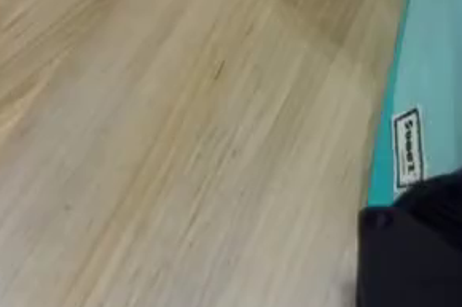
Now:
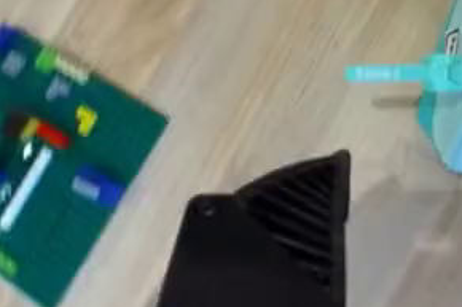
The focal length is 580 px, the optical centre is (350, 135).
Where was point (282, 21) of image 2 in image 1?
[157, 128]
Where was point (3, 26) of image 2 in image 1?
out of view
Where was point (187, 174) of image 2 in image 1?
out of view
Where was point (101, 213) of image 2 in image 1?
out of view
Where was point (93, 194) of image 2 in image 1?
out of view
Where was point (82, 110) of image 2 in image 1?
out of view
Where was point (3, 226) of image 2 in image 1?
out of view
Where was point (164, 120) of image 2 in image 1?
out of view
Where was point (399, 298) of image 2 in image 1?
out of view
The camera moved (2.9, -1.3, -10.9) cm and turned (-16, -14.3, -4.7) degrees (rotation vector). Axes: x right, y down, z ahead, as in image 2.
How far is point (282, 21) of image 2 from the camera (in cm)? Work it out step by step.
In image 1: (157, 128)
Lens distortion: small
Corrected for the turn = (157, 128) rotated by (16, 14.3, 4.7) degrees = (312, -45)
Parallax in y = -45 - 21 = -66 px
Pixels from centre = -45 - 135 = -180 px
Depth = (focal length * move down - pixels from centre * move ahead) / parallax = (580 * (-1.3) - (-180) * (-10.9)) / (-66) = (-754 - 1962) / (-66) = -2716 / (-66) = 41.2 cm
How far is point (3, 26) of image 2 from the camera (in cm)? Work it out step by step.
In image 1: out of view, so can't triangulate
Estimated depth ≈ 45.0 cm
